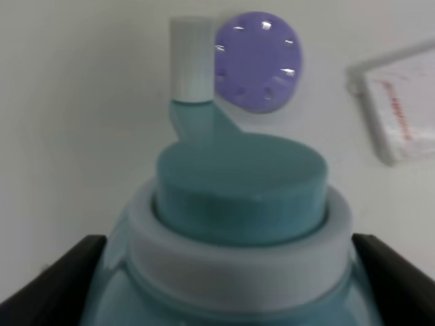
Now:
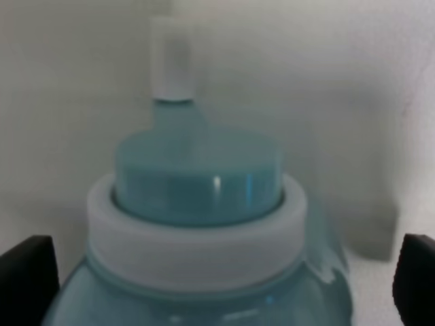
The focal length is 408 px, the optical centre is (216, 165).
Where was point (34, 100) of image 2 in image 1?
[89, 175]
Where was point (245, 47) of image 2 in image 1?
[148, 157]
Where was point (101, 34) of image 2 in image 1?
[110, 155]
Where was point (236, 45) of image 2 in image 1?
[146, 157]
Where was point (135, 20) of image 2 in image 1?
[120, 151]
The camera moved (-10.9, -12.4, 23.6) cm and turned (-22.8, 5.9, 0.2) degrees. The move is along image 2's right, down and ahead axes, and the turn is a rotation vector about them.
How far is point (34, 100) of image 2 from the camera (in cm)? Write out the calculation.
Same point in image 1: (89, 175)
Lens distortion: small
With the camera's turn undone = (89, 175) rotated by (22.8, -5.9, -0.2) degrees = (29, 2)
Disparity in y = 2 − 100 = -98 px
Pixels from centre = 2 − 165 = -163 px
Depth = (focal length × move down − pixels from centre × move ahead) ÷ disparity = (408 × (-12.4) − (-163) × 23.6) ÷ (-98) = (-5059.2 − (-3846.8)) ÷ (-98) = -1212.4 ÷ (-98) = 12.4 cm
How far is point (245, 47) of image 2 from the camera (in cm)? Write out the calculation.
Same point in image 1: (148, 157)
Lens distortion: small
With the camera's turn undone = (148, 157) rotated by (22.8, -5.9, -0.2) degrees = (94, -18)
Disparity in x = 94 − 245 = -151 px
Pixels from centre = 94 − 216 = -122 px
Depth = (focal length × move right − pixels from centre × move ahead) ÷ disparity = (408 × (-10.9) − (-122) × 23.6) ÷ (-151) = (-4447.2 − (-2879.2)) ÷ (-151) = -1568 ÷ (-151) = 10.4 cm
